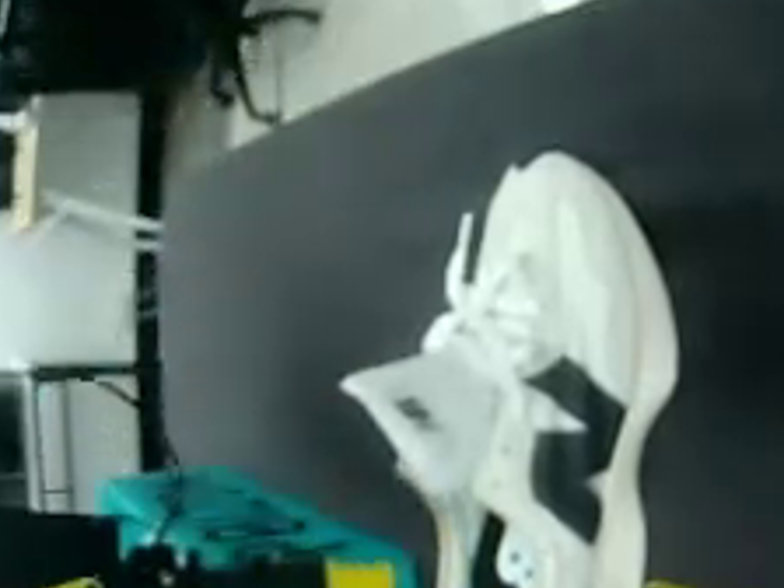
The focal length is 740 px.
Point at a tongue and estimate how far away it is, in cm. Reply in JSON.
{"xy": [432, 404], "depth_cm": 34.3}
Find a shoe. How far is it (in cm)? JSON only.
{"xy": [526, 404], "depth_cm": 36.4}
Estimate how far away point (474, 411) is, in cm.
35.4
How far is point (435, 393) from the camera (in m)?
0.35
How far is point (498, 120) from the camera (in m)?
0.49
